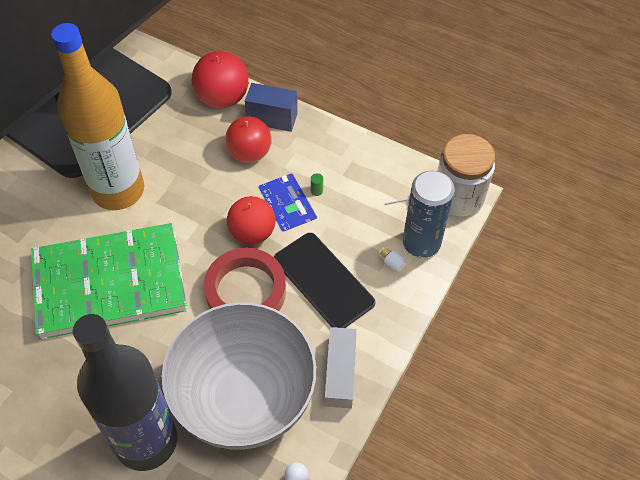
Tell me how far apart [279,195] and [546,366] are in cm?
92.0

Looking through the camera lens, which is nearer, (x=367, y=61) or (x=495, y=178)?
(x=495, y=178)

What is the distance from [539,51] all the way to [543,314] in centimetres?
81.6

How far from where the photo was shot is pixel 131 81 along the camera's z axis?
1308mm

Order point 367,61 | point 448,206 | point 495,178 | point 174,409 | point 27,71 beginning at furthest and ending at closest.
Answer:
point 367,61 > point 495,178 > point 27,71 > point 448,206 > point 174,409

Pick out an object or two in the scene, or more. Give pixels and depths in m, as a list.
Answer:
- plug (392, 259): 1.131 m

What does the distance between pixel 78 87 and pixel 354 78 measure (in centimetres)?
137.0

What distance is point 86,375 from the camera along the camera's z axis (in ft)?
2.710

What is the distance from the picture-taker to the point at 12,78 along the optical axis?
1120 millimetres

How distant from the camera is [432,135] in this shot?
7.216ft

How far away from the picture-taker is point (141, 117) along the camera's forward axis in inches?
50.01

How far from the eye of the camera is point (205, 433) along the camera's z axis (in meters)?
0.995

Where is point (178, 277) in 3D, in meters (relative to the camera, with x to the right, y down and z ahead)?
(-0.185, 0.049, 1.120)

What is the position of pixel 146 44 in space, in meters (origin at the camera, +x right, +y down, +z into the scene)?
(-0.276, -0.311, 1.362)

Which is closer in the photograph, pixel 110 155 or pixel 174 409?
pixel 174 409

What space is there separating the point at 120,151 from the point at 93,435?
0.358 meters

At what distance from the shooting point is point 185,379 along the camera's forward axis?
3.383 feet

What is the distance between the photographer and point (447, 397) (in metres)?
1.824
